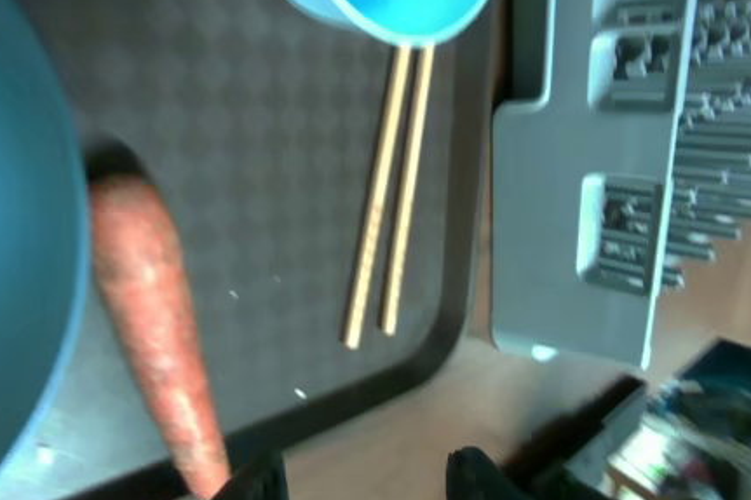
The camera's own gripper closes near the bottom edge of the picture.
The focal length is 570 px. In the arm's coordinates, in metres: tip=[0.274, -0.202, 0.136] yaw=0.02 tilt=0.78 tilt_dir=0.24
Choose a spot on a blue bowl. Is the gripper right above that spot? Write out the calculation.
Blue bowl: at (408, 2)
Going straight down, the gripper lands at: (96, 294)
Gap right in the picture ≈ 0.129 m
Gap up in the picture ≈ 0.098 m
Picture right, in the arm's axes = (cos(yaw), sin(yaw)) = (cos(0.02), sin(0.02)) = (1.000, 0.020)
Picture up, in the arm's axes = (-sin(yaw), cos(yaw)) = (-0.020, 1.000)
Move = gap right × picture right + gap up × picture up = 0.129 × (1.000, 0.020) + 0.098 × (-0.020, 1.000) = (0.127, 0.101) m
Target = tip + move = (0.274, -0.202) + (0.127, 0.101) = (0.401, -0.101) m
Distance to move = √(0.127² + 0.101²) = 0.162 m
Lined up (within 0.02 m)? 0.162 ≥ 0.02, so no
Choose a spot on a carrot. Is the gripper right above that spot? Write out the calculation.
Carrot: at (138, 246)
Going straight down, the gripper lands at: (96, 294)
Gap right in the picture ≈ 0.011 m
Gap up in the picture ≈ 0.016 m
Picture right, in the arm's axes = (cos(yaw), sin(yaw)) = (cos(0.02), sin(0.02)) = (1.000, 0.020)
Picture up, in the arm's axes = (-sin(yaw), cos(yaw)) = (-0.020, 1.000)
Move = gap right × picture right + gap up × picture up = 0.011 × (1.000, 0.020) + 0.016 × (-0.020, 1.000) = (0.011, 0.016) m
Target = tip + move = (0.274, -0.202) + (0.011, 0.016) = (0.285, -0.186) m
Distance to move = √(0.011² + 0.016²) = 0.019 m
Lined up (within 0.02 m)? 0.019 < 0.02, so yes
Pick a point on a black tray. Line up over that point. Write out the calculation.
Black tray: at (218, 84)
Going straight down, the gripper lands at: (96, 294)
Gap right in the picture ≈ 0.056 m
Gap up in the picture ≈ 0.065 m
Picture right, in the arm's axes = (cos(yaw), sin(yaw)) = (cos(0.02), sin(0.02)) = (1.000, 0.020)
Picture up, in the arm's axes = (-sin(yaw), cos(yaw)) = (-0.020, 1.000)
Move = gap right × picture right + gap up × picture up = 0.056 × (1.000, 0.020) + 0.065 × (-0.020, 1.000) = (0.055, 0.066) m
Target = tip + move = (0.274, -0.202) + (0.055, 0.066) = (0.329, -0.136) m
Distance to move = √(0.055² + 0.066²) = 0.086 m
Lined up before moving (within 0.02 m)? 0.086 ≥ 0.02, so no
